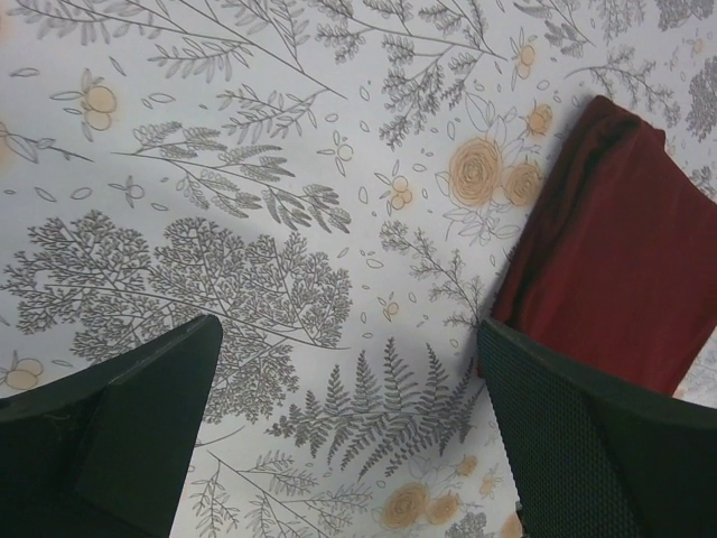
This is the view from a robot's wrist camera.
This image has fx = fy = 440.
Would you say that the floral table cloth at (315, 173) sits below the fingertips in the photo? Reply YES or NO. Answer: NO
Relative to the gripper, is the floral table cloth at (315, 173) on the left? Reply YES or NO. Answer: YES
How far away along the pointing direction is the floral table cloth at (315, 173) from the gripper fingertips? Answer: 0.092 m
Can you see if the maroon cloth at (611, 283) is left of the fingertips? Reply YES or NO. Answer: NO
